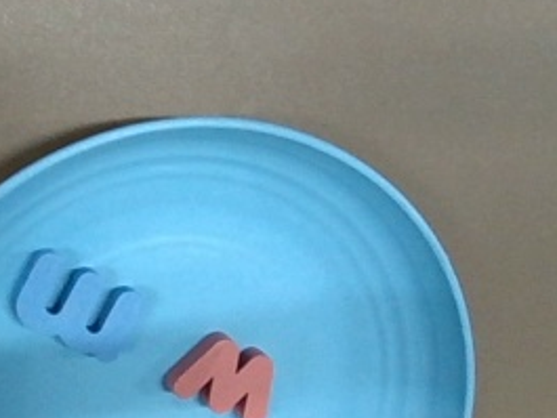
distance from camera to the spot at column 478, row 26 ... 28 centimeters
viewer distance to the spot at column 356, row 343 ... 28 centimeters
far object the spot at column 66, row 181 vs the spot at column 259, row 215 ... the spot at column 259, row 215
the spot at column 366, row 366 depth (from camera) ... 29 centimeters
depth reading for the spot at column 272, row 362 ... 27 centimeters
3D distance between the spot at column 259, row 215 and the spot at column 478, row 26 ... 10 centimeters
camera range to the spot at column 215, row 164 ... 24 centimeters
